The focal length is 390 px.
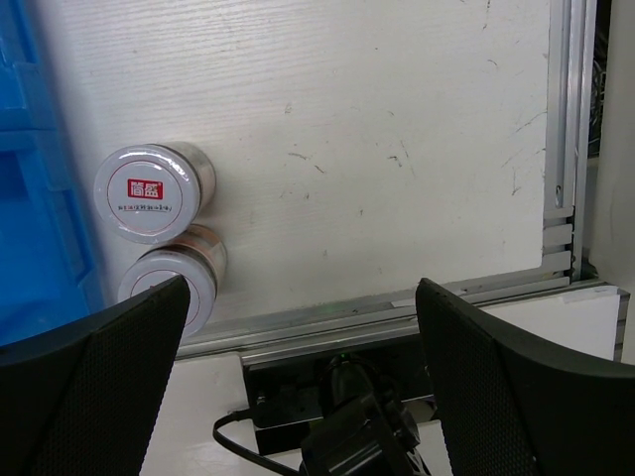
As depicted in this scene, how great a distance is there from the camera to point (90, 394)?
0.284ft

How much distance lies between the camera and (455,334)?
0.106m

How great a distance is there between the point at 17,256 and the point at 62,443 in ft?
1.049

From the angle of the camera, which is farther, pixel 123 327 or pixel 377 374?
pixel 377 374

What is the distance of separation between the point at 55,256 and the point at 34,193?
0.046 m

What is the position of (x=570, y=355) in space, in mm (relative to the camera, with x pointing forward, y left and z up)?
(77, -51, -22)

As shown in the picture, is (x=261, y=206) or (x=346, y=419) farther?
(x=261, y=206)

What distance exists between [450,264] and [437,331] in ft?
0.898

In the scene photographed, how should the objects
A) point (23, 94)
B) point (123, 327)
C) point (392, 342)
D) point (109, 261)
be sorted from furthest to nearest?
point (392, 342) → point (109, 261) → point (23, 94) → point (123, 327)

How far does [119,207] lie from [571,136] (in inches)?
16.17

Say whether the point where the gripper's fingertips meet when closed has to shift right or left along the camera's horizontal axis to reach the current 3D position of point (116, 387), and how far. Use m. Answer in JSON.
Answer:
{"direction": "left", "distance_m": 0.045}

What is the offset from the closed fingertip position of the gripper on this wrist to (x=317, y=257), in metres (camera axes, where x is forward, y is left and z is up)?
(0.211, -0.006, 0.004)

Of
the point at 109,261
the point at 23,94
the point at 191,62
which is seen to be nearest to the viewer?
the point at 23,94

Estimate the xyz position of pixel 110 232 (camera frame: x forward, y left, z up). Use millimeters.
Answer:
(331, 177, 10)

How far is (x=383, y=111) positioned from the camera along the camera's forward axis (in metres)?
0.332

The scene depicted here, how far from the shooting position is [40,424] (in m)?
0.071

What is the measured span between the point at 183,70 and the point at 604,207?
0.444 meters

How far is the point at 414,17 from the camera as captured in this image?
1.031 ft

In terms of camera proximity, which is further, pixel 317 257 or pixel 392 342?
pixel 392 342

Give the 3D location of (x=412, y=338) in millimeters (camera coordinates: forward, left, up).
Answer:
(393, -96, -96)

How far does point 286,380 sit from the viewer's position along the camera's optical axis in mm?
386

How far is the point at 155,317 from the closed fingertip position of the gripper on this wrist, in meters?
0.053

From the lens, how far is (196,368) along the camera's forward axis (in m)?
0.370

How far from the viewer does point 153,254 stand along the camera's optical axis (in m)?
0.252

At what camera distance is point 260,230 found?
0.347 m

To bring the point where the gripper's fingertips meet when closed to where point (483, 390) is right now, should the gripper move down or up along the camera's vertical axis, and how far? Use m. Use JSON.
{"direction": "down", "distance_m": 0.017}

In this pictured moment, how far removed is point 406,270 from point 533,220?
134mm
